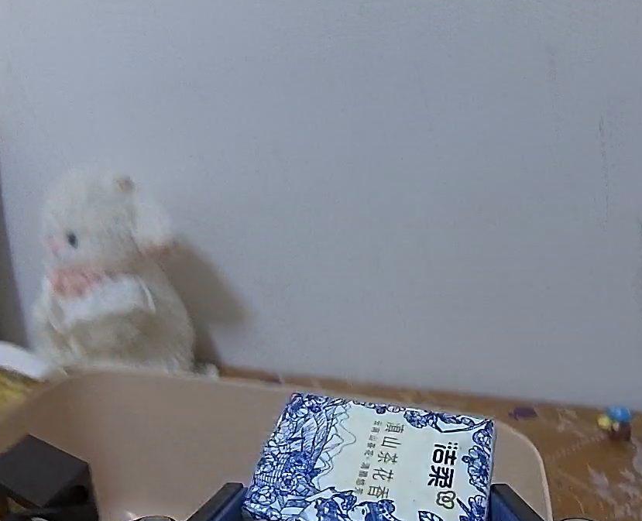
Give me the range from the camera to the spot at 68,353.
Maybe 19 inches.
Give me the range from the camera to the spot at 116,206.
Maybe 20 inches.
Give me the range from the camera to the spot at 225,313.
Maybe 24 inches.
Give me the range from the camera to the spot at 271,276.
Maybe 23 inches.
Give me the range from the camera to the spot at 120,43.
Maybe 21 inches.
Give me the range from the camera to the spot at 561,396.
Maybe 20 inches.
